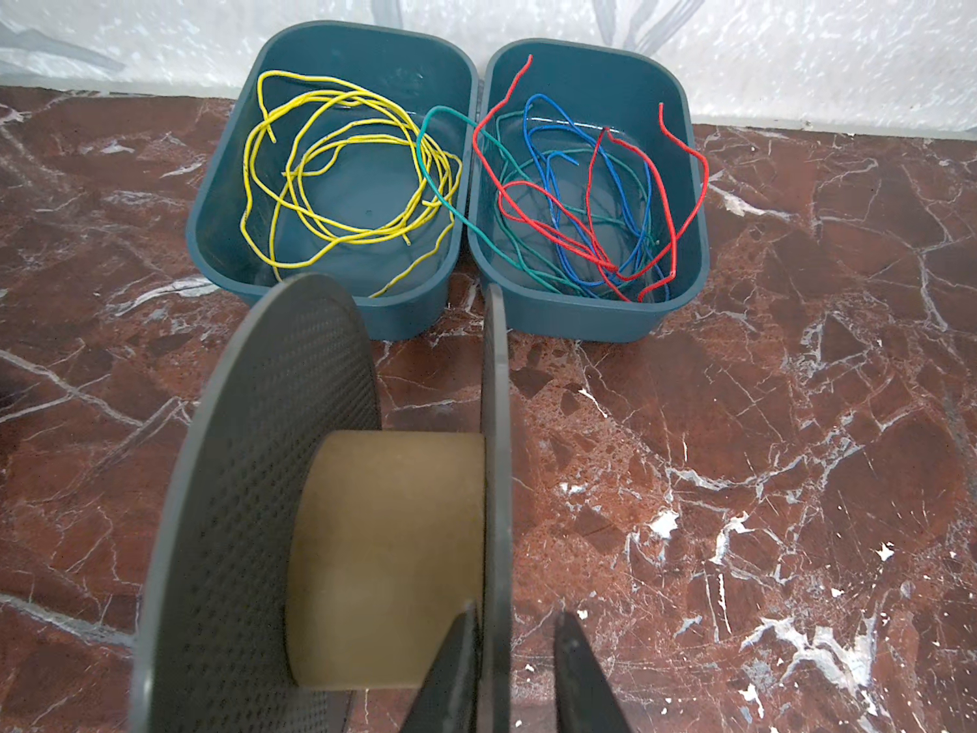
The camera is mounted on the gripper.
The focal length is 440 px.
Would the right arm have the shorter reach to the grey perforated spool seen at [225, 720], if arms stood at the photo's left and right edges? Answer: No.
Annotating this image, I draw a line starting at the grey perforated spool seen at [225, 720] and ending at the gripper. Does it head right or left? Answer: Right.
